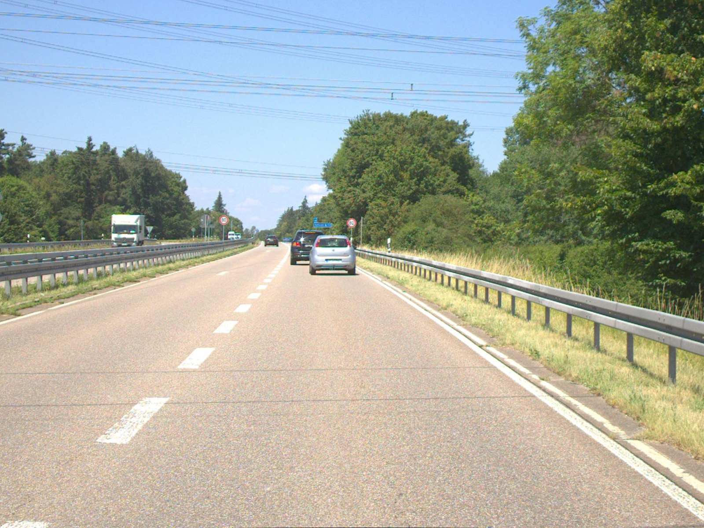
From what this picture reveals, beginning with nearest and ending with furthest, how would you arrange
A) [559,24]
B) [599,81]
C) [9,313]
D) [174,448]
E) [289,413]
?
[174,448], [289,413], [9,313], [599,81], [559,24]

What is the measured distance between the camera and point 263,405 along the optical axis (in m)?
13.3

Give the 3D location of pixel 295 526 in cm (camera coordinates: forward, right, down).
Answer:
(783, -29, 135)

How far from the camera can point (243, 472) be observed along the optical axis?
9.55 metres

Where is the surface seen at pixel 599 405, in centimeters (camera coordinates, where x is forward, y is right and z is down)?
(1350, 222, 125)

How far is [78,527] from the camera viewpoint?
7.86 meters

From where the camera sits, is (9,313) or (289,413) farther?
(9,313)

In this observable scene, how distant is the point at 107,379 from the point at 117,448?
4.99 m

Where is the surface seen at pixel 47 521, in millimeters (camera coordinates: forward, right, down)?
(7983, -1612, 1353)

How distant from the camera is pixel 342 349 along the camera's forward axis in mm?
19311

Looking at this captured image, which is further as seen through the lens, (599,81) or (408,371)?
(599,81)

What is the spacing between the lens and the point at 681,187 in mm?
26353

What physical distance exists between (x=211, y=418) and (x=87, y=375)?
396cm

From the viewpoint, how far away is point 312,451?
10464 mm

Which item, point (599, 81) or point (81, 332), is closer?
point (81, 332)

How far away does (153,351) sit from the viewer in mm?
18878

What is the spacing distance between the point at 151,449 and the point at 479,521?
329 centimetres

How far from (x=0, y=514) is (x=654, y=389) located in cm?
770

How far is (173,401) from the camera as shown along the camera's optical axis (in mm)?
13641

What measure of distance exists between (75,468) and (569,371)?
7.81 metres

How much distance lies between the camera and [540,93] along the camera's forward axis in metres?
38.4

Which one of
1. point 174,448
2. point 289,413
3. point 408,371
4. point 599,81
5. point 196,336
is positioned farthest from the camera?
point 599,81

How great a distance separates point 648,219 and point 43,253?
1509 centimetres
